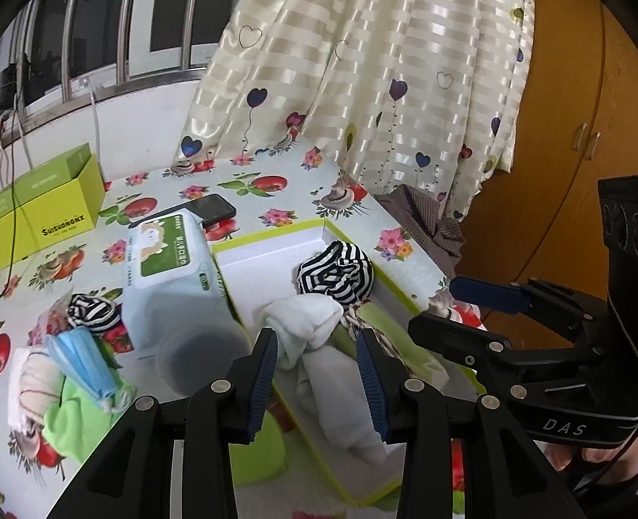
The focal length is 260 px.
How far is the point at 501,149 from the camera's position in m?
0.662

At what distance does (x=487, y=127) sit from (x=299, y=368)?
838 millimetres

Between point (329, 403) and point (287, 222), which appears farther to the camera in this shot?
point (287, 222)

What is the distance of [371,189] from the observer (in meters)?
0.789

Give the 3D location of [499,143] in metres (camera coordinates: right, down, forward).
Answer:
(0.589, -0.384, 0.640)

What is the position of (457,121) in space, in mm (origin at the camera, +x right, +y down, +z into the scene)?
(395, -397, 593)

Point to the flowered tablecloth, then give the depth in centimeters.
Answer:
(274,197), 43.6 centimeters

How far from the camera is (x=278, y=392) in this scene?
169 millimetres

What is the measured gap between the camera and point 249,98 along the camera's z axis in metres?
0.421

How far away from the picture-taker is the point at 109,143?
0.377m

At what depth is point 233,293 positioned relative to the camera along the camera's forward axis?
26.6cm

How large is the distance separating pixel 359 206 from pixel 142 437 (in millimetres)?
396

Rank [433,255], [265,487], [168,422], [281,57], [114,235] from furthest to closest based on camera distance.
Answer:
[433,255] → [281,57] → [114,235] → [265,487] → [168,422]

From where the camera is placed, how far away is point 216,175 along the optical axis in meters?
0.482

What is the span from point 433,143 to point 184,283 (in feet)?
2.448

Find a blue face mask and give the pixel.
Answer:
(87,363)

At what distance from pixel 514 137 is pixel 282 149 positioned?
0.770 m

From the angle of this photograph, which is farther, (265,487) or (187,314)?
(187,314)

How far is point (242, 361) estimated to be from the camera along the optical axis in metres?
0.091
